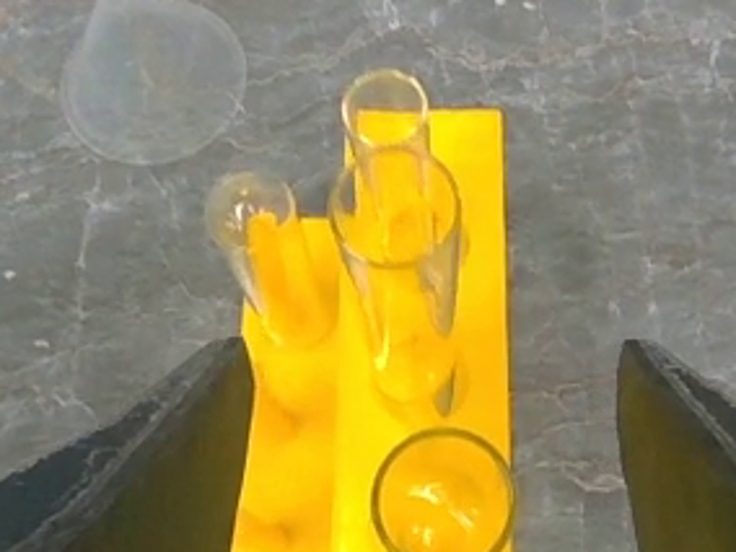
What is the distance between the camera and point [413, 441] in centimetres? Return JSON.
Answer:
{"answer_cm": 22.1}
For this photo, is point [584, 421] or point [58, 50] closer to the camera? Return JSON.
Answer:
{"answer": "point [584, 421]"}
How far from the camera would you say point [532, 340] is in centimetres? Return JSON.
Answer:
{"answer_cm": 32.1}
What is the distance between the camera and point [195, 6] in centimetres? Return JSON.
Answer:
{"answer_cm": 36.3}
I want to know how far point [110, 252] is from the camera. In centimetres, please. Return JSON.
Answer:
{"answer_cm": 33.6}
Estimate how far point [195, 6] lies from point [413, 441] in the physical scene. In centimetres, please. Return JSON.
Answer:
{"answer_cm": 20.7}
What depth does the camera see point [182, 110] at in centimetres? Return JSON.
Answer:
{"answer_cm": 35.1}
